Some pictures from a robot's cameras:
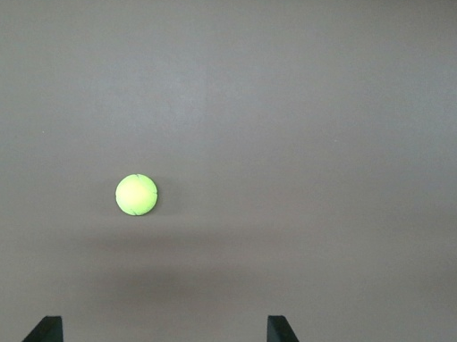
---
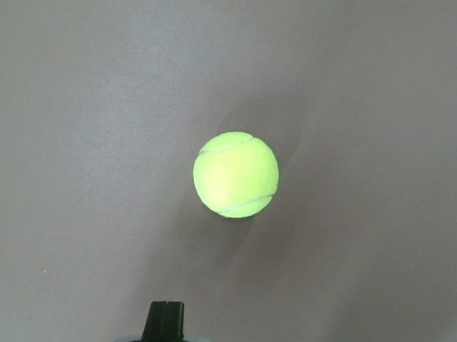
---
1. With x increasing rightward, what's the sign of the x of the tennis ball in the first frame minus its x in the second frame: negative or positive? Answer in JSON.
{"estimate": "negative"}
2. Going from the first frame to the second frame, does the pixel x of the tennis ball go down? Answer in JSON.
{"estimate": "no"}
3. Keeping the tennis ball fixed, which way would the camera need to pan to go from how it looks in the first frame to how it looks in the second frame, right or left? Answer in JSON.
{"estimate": "left"}
